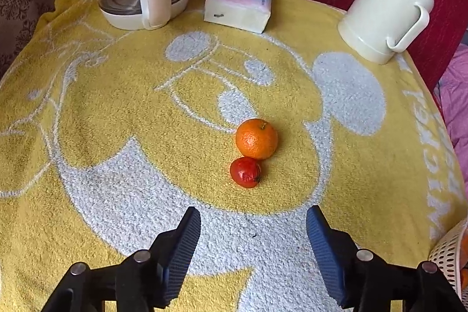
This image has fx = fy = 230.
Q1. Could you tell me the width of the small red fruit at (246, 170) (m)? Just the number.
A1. 0.027

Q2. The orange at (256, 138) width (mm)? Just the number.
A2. 41

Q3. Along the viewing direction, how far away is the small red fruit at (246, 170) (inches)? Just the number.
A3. 8.1

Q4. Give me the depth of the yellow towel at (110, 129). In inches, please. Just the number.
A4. 8.1

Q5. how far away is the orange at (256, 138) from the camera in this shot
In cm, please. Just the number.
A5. 21.1

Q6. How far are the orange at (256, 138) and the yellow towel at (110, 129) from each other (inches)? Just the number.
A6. 5.9

